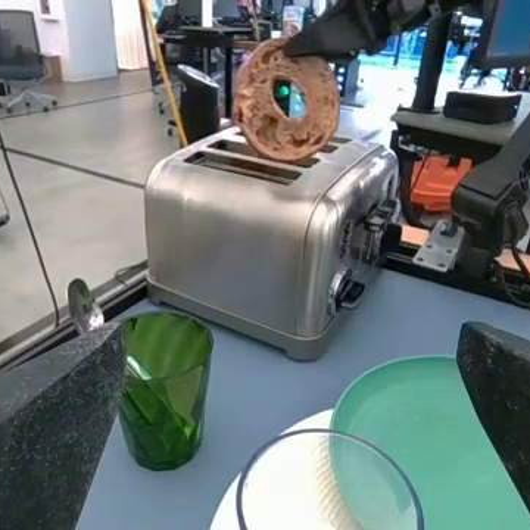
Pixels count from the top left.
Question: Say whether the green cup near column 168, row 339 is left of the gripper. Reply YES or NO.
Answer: YES

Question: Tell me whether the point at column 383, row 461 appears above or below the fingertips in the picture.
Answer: The point at column 383, row 461 appears below the fingertips in the picture.

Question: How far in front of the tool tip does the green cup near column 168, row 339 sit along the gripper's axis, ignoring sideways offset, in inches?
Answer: 10.9 in from the fingertips.

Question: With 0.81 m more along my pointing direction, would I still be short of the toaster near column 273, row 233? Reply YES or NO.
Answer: NO

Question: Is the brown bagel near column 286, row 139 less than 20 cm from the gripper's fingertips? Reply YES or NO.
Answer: NO

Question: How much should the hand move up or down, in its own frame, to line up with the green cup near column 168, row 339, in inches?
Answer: It's 5.7 in down in the gripper's frame.

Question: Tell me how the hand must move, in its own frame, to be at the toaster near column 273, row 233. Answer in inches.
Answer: It's 0.5 in right, 3.1 in down and 15.2 in forward in the gripper's frame.

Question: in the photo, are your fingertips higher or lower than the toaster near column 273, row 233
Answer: In the photo, the fingertips appear lower than the toaster near column 273, row 233.

